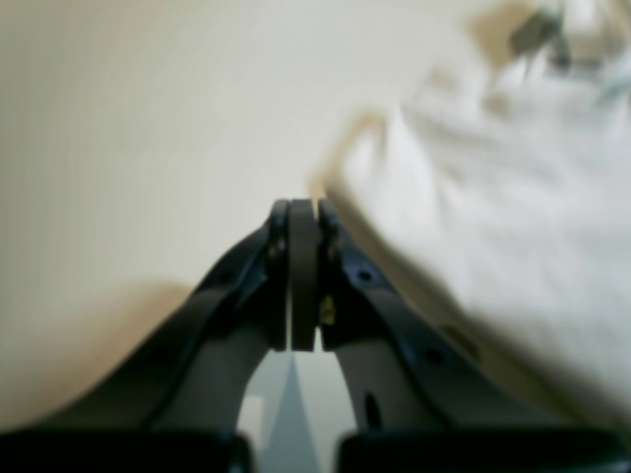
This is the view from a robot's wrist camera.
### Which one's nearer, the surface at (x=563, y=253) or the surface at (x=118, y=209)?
The surface at (x=118, y=209).

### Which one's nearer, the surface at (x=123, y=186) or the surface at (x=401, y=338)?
The surface at (x=401, y=338).

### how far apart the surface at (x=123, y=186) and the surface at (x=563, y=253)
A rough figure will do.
22 cm.

